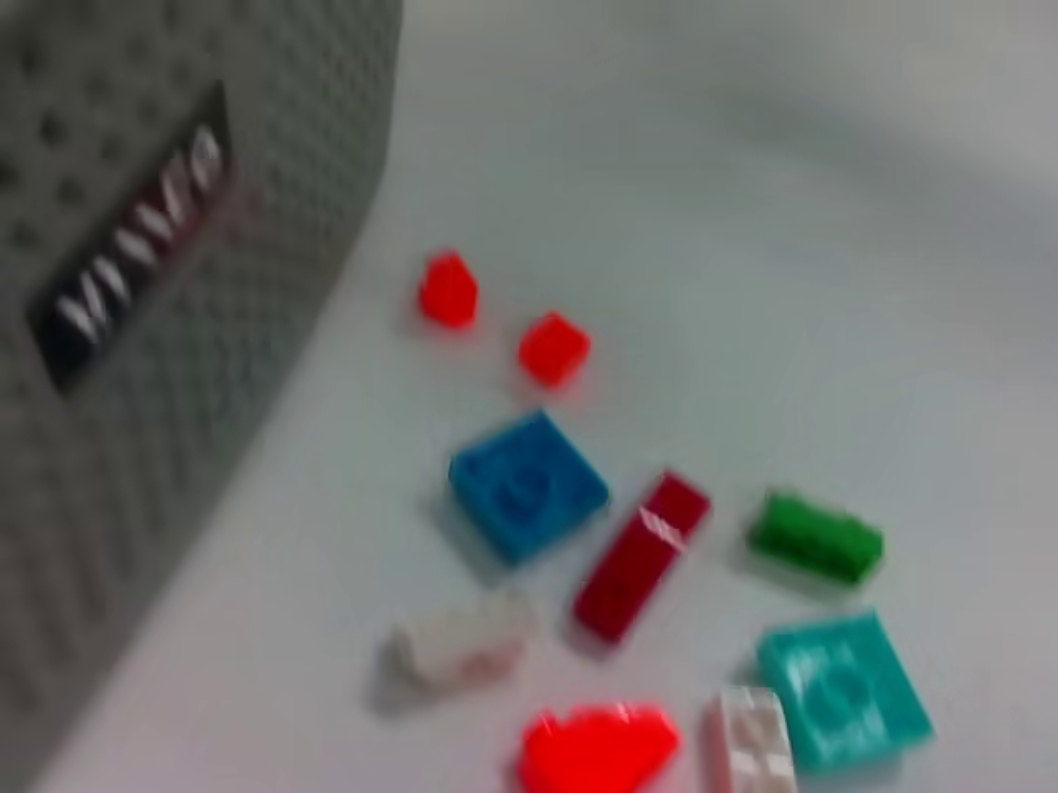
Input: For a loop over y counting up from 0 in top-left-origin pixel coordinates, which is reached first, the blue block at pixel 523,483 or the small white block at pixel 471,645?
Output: the blue block
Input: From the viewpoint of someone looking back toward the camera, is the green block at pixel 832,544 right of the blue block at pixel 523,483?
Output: no
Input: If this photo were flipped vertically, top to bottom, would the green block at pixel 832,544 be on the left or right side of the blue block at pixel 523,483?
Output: right
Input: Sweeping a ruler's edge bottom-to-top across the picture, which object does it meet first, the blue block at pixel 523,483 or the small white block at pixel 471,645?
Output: the small white block
